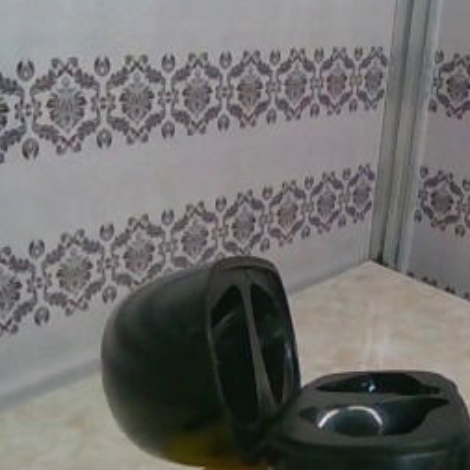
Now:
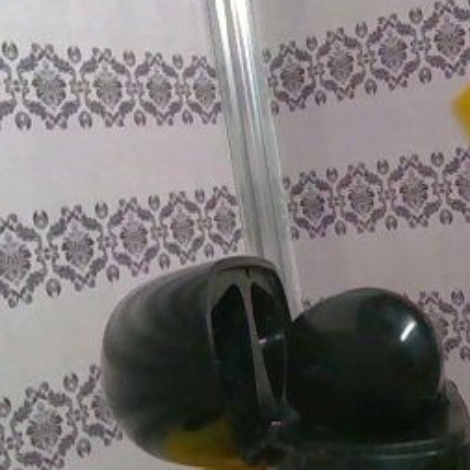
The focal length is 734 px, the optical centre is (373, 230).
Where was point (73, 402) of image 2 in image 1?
[223, 80]
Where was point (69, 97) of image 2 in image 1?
out of view
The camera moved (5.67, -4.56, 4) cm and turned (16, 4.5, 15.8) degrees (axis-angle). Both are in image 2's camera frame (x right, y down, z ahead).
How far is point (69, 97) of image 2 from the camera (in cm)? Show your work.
In image 1: out of view, so can't triangulate
Estimated depth ~ 61.4 cm
